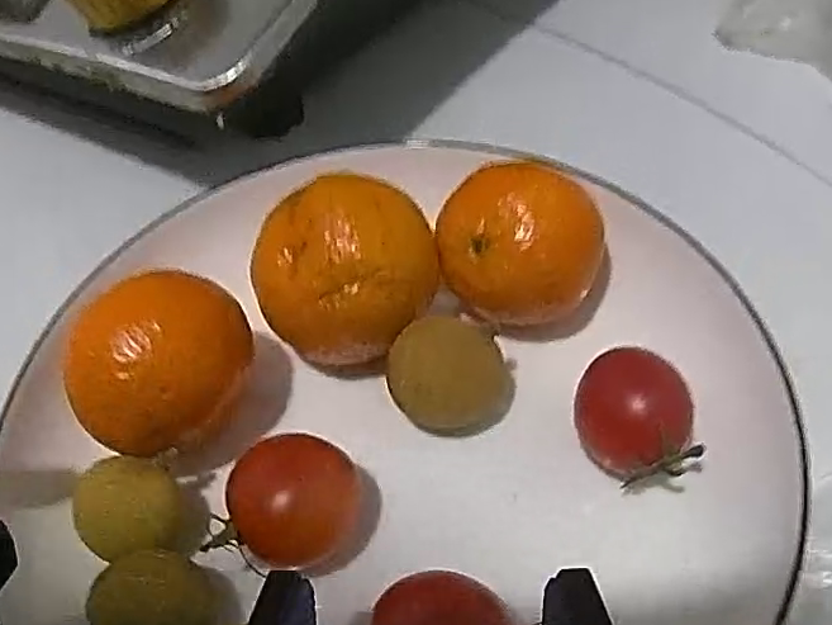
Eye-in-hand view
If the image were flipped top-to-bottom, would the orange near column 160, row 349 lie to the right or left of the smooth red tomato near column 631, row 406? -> left
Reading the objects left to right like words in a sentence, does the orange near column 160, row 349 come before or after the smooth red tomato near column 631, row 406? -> before
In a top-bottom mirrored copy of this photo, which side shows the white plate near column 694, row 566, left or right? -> right
